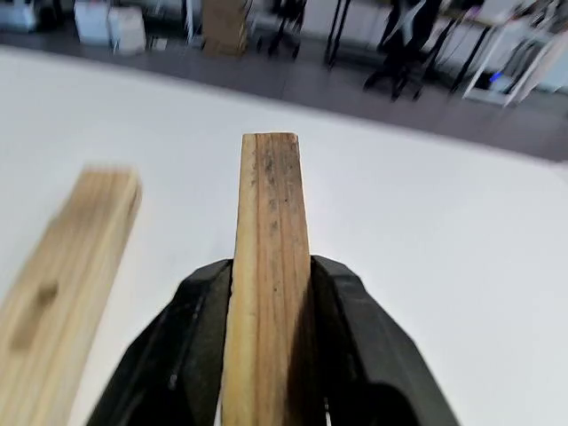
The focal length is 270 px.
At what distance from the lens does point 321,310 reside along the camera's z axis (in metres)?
0.080

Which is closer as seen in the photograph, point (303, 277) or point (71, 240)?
point (303, 277)

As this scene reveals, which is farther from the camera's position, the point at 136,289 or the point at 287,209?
the point at 136,289

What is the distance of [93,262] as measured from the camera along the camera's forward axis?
0.146 meters

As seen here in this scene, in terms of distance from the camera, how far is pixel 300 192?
0.110 meters

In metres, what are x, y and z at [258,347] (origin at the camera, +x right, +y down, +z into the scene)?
(-0.006, 0.031, 0.075)

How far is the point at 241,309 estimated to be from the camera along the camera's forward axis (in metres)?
0.081

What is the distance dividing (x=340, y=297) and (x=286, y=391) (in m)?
0.028

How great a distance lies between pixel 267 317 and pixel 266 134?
89 mm

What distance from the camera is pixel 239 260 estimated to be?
0.305 ft

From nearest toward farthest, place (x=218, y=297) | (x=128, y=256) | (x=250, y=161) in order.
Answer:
(x=218, y=297), (x=250, y=161), (x=128, y=256)

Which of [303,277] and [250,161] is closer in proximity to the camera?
[303,277]

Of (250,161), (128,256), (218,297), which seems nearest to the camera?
(218,297)

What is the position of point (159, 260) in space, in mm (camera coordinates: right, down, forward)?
(-79, 17, 175)

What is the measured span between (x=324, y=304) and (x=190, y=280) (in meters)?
0.039

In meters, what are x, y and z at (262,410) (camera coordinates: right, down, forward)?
(-0.005, 0.045, 0.069)

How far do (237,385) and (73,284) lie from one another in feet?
0.379

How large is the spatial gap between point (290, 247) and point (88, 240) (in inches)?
5.04

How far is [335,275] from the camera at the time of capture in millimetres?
79

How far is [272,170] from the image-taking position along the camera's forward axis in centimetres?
11.8

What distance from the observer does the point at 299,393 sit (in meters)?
0.071

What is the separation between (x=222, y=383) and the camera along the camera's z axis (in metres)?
0.072
